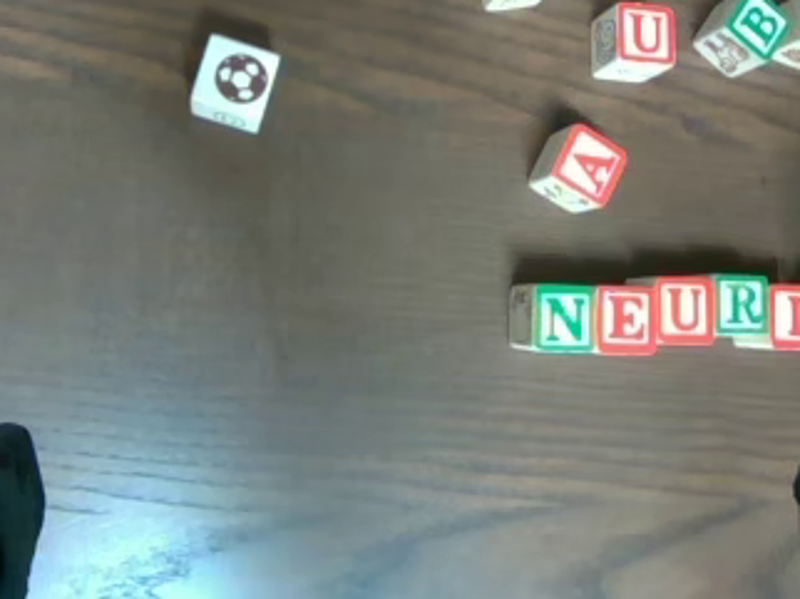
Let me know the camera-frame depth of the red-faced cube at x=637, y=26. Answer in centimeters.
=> About 38.7 centimeters from the camera.
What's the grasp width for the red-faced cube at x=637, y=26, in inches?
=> Looks like 1.5 inches.
